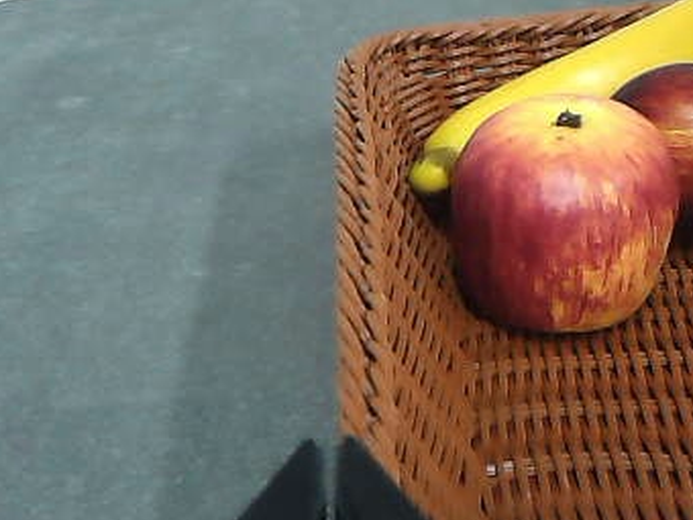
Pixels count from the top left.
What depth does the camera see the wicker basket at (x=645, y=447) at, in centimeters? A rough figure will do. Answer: 26
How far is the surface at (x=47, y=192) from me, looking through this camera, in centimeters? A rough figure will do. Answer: 43
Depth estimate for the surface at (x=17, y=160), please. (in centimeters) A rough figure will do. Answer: 46
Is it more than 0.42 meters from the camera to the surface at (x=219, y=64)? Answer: Yes.
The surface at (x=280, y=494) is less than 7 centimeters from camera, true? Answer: No.
